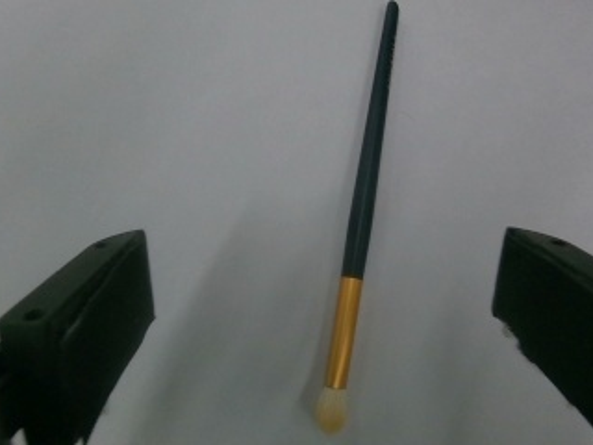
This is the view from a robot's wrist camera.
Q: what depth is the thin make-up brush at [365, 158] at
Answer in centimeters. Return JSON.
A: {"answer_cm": 14.8}
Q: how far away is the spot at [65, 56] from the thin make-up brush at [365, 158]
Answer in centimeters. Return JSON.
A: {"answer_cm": 12.2}
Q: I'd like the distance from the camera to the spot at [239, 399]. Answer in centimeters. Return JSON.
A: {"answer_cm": 13.5}
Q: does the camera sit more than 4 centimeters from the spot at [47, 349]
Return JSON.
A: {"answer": true}
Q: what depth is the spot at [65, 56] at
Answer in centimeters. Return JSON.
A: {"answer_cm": 15.2}
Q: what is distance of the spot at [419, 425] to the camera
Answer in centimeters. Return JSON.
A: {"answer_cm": 13.7}
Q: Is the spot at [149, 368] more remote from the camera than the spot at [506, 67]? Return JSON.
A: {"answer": false}
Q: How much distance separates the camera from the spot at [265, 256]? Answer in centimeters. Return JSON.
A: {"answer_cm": 14.4}
